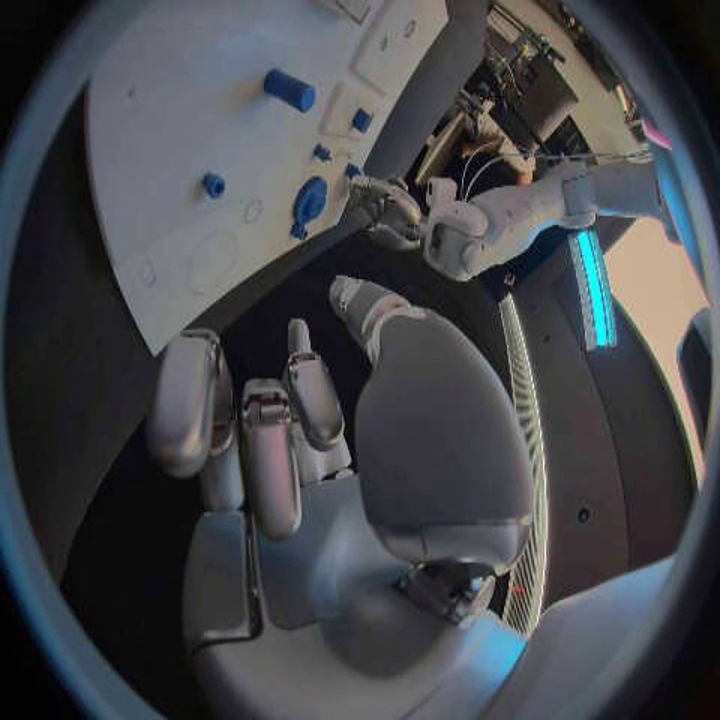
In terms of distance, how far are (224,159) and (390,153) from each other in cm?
42.1

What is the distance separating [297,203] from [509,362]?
2258 millimetres

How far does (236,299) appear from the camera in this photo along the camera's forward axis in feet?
0.953

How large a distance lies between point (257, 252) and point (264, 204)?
63 millimetres

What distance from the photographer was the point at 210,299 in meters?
0.209

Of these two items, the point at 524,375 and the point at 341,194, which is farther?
the point at 524,375

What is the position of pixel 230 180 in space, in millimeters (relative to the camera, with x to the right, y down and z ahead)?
(-108, -126, 130)

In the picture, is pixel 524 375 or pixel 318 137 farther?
pixel 524 375

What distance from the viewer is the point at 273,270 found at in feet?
1.139

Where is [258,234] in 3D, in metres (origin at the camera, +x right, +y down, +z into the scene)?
(-0.121, -0.128, 0.221)

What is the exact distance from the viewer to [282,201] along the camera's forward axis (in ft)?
0.714

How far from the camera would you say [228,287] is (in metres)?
0.230

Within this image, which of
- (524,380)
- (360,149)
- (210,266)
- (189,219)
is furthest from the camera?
(524,380)

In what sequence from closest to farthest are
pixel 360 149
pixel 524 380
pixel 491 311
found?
pixel 360 149
pixel 524 380
pixel 491 311

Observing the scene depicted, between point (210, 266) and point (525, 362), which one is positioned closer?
point (210, 266)

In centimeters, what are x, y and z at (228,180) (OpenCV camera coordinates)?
(-10.9, -12.5, 12.9)

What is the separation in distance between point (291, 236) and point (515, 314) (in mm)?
2579

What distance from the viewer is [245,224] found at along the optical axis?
0.614 feet

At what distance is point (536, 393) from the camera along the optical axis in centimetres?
128.7

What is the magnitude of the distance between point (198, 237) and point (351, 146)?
0.809 feet

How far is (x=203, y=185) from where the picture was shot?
0.357 feet

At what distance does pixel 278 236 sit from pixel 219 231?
11.5 centimetres

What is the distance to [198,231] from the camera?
13.4 cm
